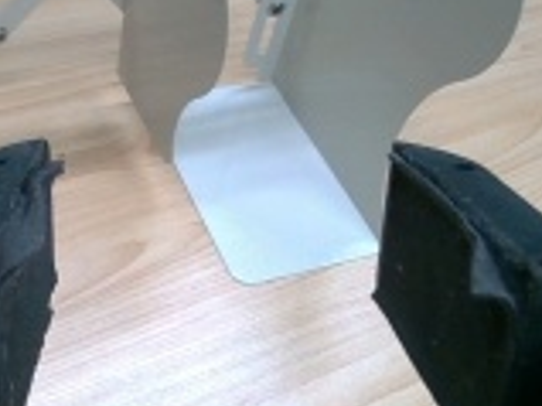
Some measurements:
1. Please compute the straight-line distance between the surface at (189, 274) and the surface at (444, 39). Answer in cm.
Around 16 cm.
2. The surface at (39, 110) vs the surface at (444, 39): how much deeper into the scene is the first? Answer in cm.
It's 6 cm deeper.
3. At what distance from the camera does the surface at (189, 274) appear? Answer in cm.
Approximately 35 cm.
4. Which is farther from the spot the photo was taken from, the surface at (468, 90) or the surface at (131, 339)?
The surface at (468, 90) is farther.
